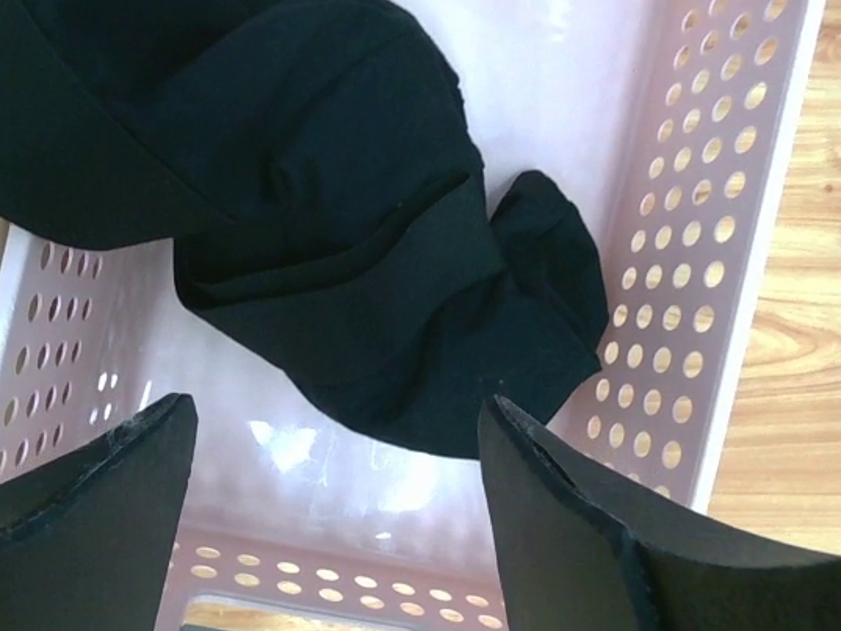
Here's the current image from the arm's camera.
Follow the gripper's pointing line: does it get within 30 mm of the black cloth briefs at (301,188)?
yes
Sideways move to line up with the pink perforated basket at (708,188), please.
right 124 mm
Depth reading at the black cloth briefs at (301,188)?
around 207 mm
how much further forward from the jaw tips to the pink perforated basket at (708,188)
around 104 mm
